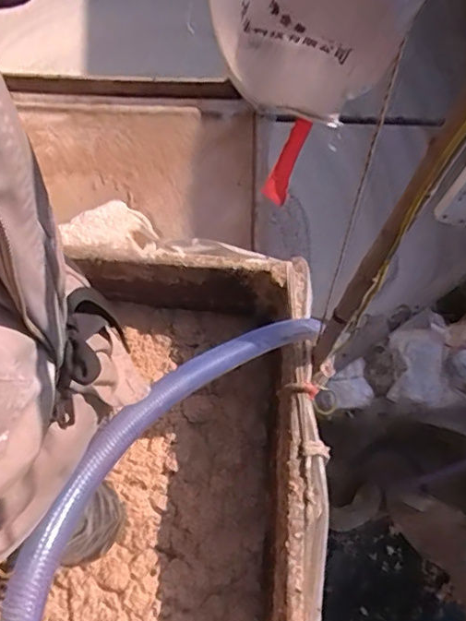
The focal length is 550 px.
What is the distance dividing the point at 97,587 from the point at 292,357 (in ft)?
2.182

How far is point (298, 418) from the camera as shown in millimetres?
1103

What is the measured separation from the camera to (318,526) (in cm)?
103.2

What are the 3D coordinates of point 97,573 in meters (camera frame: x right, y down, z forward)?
(-0.303, 0.588, 1.149)

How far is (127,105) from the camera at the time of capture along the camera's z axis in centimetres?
206.4

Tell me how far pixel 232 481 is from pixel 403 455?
1110mm

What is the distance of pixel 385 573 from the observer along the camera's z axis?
6.853 feet

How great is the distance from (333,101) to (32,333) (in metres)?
0.436

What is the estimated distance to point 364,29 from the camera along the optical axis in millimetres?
489

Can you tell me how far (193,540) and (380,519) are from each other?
1.166 m

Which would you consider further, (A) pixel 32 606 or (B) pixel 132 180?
(B) pixel 132 180

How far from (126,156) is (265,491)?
4.473 ft

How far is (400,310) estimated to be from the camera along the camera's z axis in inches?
68.20

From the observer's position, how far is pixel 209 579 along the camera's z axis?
117.1 cm

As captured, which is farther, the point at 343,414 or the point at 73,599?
the point at 343,414

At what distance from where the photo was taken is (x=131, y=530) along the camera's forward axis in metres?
1.205

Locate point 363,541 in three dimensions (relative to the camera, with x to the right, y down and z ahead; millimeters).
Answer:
(509, 905, 2083)

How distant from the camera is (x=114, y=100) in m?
2.080

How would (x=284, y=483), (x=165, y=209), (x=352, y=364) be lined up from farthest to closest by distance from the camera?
(x=165, y=209), (x=352, y=364), (x=284, y=483)

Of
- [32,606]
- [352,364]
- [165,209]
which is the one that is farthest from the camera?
[165,209]

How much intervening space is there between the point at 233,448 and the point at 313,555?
361 mm

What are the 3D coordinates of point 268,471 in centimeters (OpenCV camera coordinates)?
(8.5, 38.2, 126.6)

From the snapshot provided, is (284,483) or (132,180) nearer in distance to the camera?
(284,483)
